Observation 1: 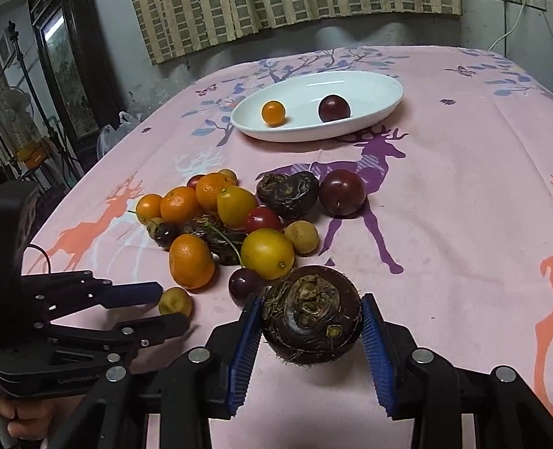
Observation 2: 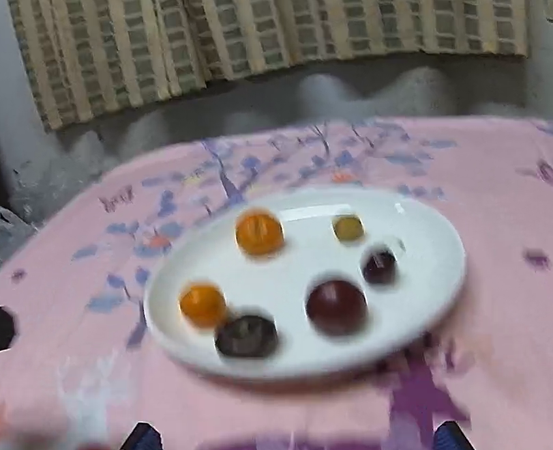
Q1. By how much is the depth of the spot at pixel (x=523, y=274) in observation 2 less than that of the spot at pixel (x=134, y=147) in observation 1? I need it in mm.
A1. 237mm

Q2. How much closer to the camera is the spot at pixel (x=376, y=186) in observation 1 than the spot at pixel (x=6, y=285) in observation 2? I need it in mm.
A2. 224mm

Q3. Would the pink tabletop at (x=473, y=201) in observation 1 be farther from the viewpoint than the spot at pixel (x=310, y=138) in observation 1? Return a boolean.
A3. False

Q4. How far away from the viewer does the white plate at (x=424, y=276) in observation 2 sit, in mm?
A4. 308mm

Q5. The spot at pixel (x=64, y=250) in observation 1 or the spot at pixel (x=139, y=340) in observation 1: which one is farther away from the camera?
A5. The spot at pixel (x=64, y=250) in observation 1

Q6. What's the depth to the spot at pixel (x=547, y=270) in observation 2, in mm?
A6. 292mm

